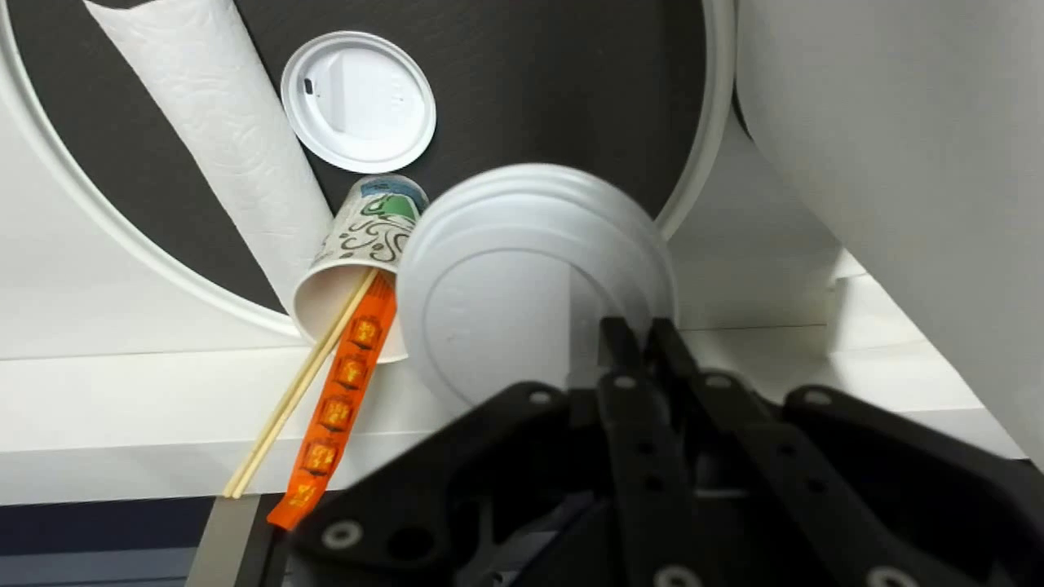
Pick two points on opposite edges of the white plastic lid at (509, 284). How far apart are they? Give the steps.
Actual span: about 8.2 cm
Opposite edges: (398, 308), (667, 251)
Span in the image = sqrt((667 - 398)^2 + (308 - 251)^2) = 275 px
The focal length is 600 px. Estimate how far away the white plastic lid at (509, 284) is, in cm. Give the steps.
Distance from the camera = focal length * actual span / span in the image = 600 * 8.2 / 275 = 17.9 cm
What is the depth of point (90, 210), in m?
0.41
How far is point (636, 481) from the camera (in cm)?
9.0
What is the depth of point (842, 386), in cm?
54.2
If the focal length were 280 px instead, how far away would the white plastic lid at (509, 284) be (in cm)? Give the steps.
Distance from the camera = focal length * actual span / span in the image = 280 * 8.2 / 275 = 8.3 cm
